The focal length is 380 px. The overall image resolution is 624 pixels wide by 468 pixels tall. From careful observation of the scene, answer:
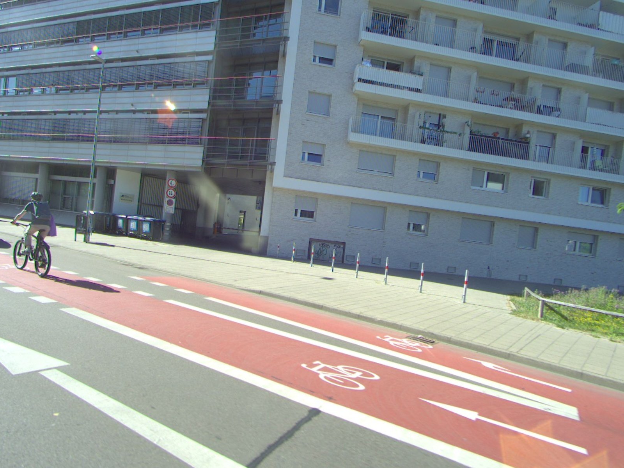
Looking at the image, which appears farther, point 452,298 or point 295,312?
point 452,298

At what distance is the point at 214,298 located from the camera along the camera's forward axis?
884 cm

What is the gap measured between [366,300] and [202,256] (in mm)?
9633

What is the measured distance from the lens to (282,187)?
2183cm

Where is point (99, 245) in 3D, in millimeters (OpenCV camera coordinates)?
(-9923, 541, 17595)

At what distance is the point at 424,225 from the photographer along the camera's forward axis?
24550 millimetres

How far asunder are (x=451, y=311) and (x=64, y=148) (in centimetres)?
2747

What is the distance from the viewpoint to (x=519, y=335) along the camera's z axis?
7.93 m

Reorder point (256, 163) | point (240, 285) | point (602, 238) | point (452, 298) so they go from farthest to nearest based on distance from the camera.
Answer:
point (602, 238), point (256, 163), point (452, 298), point (240, 285)

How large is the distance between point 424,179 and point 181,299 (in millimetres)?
18785

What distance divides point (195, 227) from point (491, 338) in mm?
26420

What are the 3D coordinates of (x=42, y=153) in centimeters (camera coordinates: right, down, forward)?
(-1931, -559, 2704)

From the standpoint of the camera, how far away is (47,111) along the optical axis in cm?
2707

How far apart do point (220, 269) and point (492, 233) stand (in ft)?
60.6

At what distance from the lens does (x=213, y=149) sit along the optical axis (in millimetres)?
24494

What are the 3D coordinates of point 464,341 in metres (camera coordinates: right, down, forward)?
(2.82, 1.91, 7.19)

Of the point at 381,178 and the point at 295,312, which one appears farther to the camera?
the point at 381,178

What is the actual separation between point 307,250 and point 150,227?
952 cm

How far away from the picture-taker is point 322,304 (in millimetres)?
9232

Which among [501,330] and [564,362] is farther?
[501,330]

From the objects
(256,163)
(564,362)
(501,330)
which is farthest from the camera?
(256,163)

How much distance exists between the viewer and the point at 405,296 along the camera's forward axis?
1172 centimetres

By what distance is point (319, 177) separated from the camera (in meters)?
22.3
